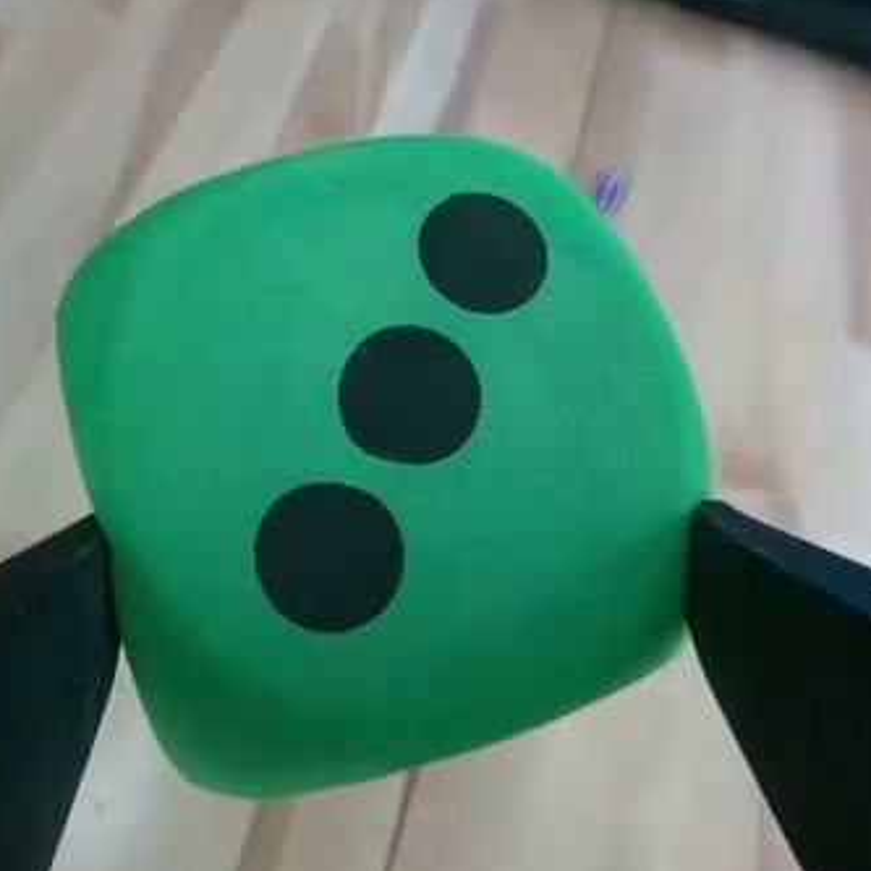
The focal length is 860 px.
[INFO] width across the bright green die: 7 cm.
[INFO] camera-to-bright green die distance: 10 cm.
